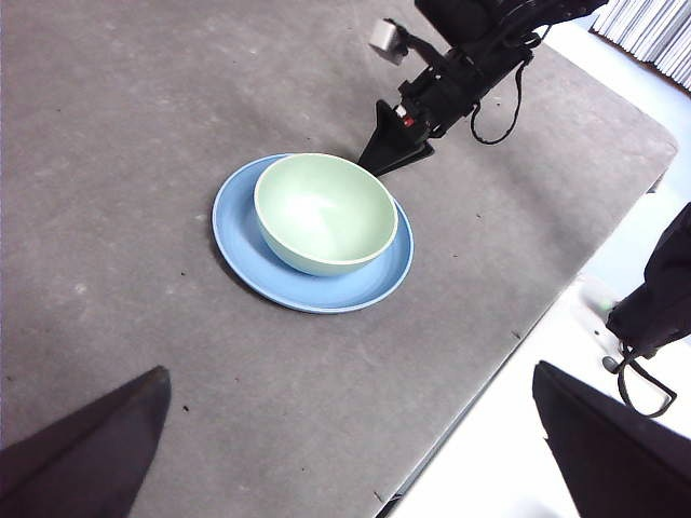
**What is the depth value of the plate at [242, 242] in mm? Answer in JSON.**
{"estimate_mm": 463}

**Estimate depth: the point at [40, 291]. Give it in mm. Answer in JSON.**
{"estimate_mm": 395}

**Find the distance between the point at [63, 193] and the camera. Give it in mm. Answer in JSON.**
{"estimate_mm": 456}

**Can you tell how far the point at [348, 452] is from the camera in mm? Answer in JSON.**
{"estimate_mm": 384}

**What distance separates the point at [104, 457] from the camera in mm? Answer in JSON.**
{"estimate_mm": 95}

